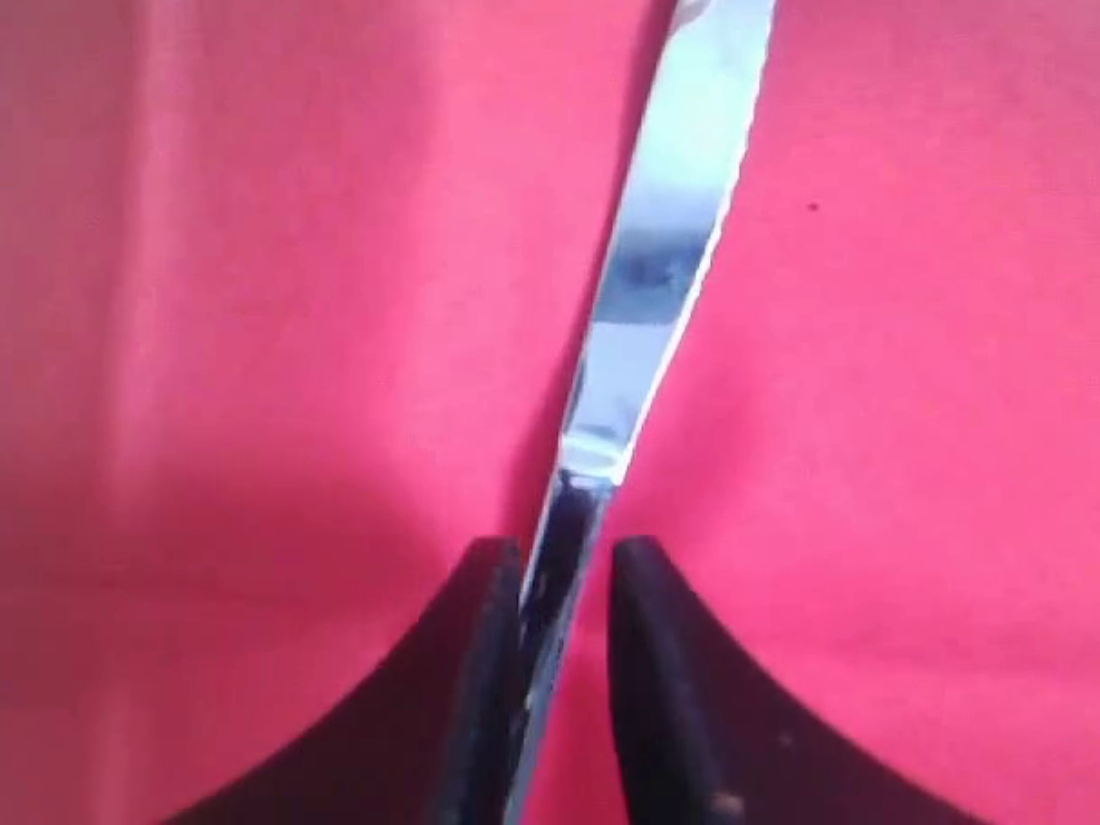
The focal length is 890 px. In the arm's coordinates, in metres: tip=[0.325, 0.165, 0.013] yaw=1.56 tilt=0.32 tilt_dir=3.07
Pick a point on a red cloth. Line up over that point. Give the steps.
Red cloth: pixel (299, 191)
Spot straight below the gripper: (564, 564)
Gap right in the picture ~ -0.044 m
Gap up in the picture ~ 0.059 m
Picture right, in the arm's axes = (cos(yaw), sin(yaw)) = (cos(1.56), sin(1.56)) = (0.011, 1.000)
Picture up, in the arm's axes = (-sin(yaw), cos(yaw)) = (-1.000, 0.011)
Move = gap right * picture right + gap up * picture up = -0.044 * (0.011, 1.000) + 0.059 * (-1.000, 0.011) = (-0.059, -0.043) m
New position = tip + move = (0.325, 0.165) + (-0.059, -0.043) = (0.266, 0.122) m
Distance to move = sqrt((-0.059)**2 + (-0.043)**2) = 0.073 m
Lined up to begin with (within 0.02 m)? 0.073 >= 0.02, so no
